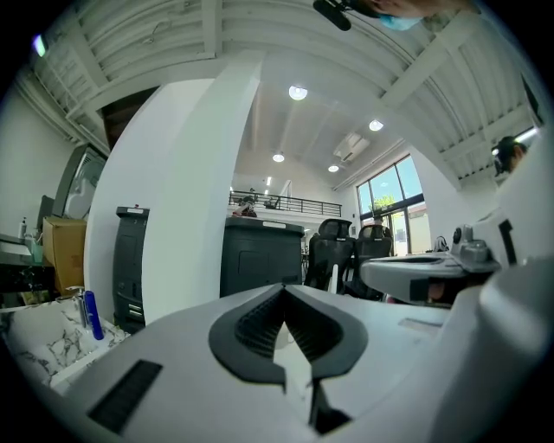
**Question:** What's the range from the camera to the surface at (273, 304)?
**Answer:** roughly 4 inches

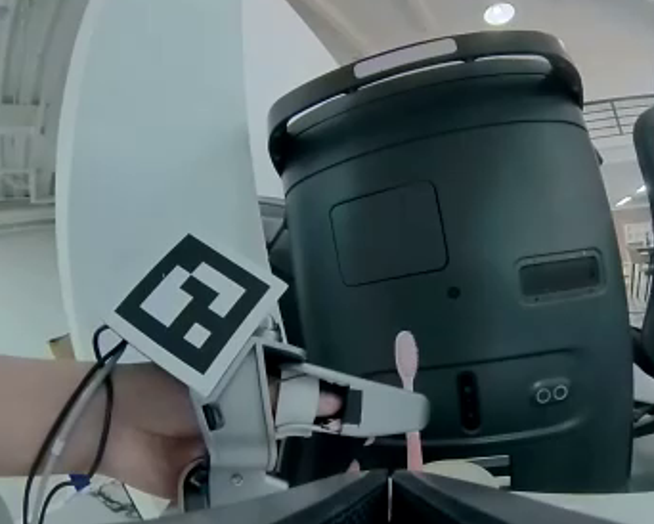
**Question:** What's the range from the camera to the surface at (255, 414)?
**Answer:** roughly 4 inches

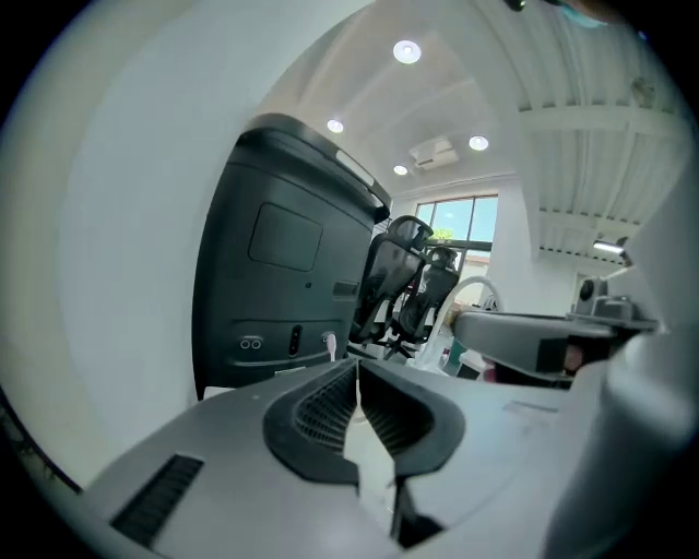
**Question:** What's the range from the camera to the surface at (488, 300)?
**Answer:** roughly 127 inches

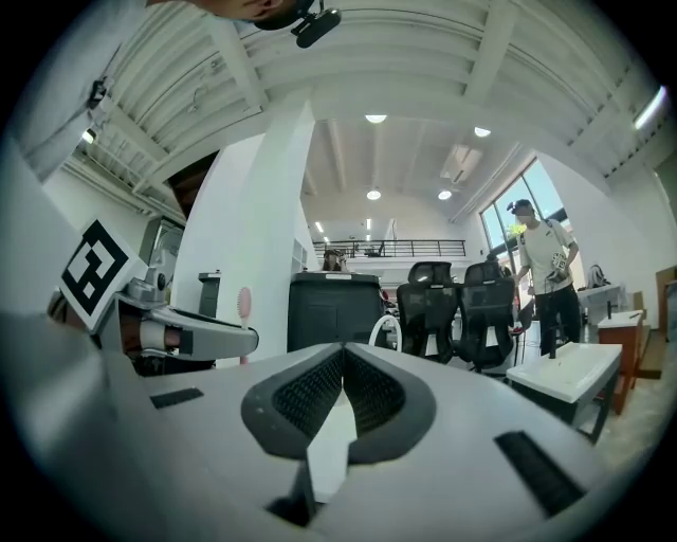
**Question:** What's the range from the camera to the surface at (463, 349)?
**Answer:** roughly 40 inches

